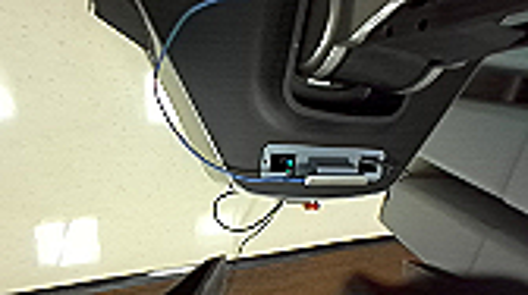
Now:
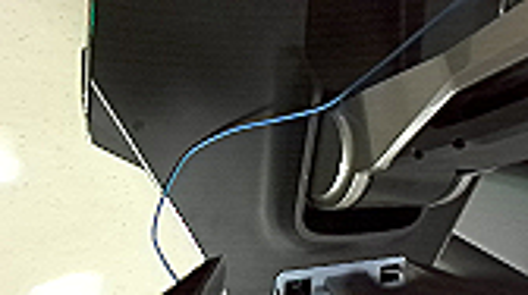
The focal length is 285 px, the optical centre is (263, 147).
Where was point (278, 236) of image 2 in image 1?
[268, 108]
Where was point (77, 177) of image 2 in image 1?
[79, 74]
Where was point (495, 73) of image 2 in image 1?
out of view
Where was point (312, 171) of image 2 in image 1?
[303, 39]
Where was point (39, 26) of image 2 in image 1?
out of view
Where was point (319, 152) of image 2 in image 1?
[310, 17]
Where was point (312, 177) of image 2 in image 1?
[302, 45]
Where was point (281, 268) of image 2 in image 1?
[268, 140]
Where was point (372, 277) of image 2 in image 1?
[351, 165]
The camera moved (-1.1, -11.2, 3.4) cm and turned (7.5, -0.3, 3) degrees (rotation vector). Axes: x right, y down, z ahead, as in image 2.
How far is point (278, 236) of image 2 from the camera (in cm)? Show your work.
Same point in image 1: (268, 108)
Lens distortion: small
Without the rotation = (268, 108) rotated by (-7.5, 0.3, -3) degrees = (268, 145)
Disparity in y = 145 - 236 = -91 px
Pixels from centre = 145 - 147 = -2 px
Depth = (focal length * move down - pixels from centre * move ahead) / disparity = (285 * (-11.2) - (-2) * 3.4) / (-91) = (-3192 - (-6.8)) / (-91) = -3185.2 / (-91) = 35.0 cm
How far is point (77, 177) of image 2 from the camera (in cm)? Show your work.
Same point in image 1: (79, 74)
Lens distortion: small
Without the rotation = (79, 74) rotated by (-7.5, 0.3, -3) degrees = (83, 122)
Disparity in y = 122 - 177 = -55 px
Pixels from centre = 122 - 147 = -25 px
Depth = (focal length * move down - pixels from centre * move ahead) / disparity = (285 * (-11.2) - (-25) * 3.4) / (-55) = (-3192 - (-85)) / (-55) = -3107 / (-55) = 56.5 cm
